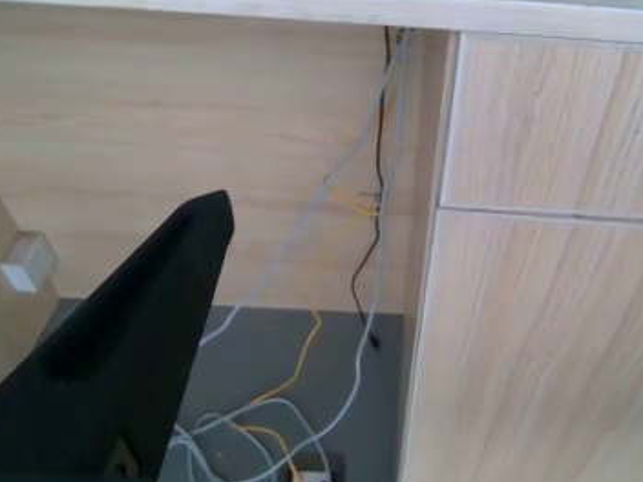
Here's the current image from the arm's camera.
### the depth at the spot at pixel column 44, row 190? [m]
1.195 meters

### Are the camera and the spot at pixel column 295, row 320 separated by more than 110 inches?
No

